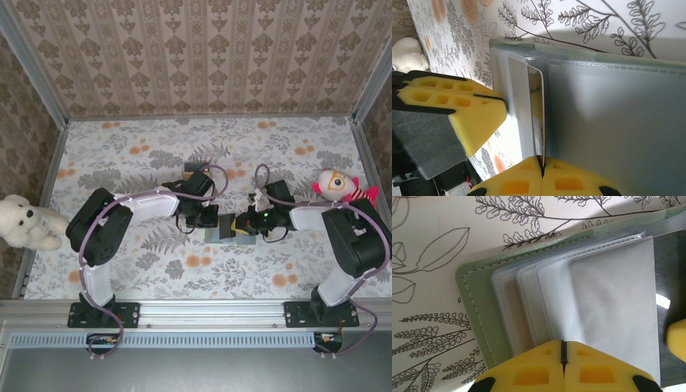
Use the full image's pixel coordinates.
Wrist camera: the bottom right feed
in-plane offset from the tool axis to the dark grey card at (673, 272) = Right 6 centimeters, up 2 centimeters
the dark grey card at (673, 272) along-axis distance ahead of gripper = 3 centimeters
